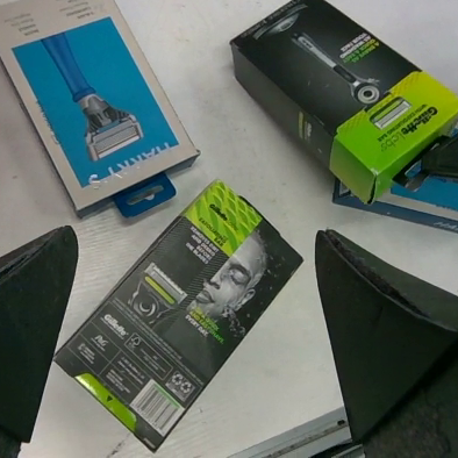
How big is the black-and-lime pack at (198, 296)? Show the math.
Real size ≈ 17.8 cm
Edges: (103, 405), (265, 220)
Size in the image = sqrt((265 - 103)^2 + (405 - 220)^2) = 246 px
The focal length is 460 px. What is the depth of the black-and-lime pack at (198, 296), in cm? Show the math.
Depth = focal length * real size / size in the image = 460 * 17.8 / 246 = 33.3 cm
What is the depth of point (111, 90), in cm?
39.1
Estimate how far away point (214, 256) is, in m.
0.352
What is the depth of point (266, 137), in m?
0.452
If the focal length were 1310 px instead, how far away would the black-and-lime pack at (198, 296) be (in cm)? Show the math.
Depth = focal length * real size / size in the image = 1310 * 17.8 / 246 = 94.8 cm
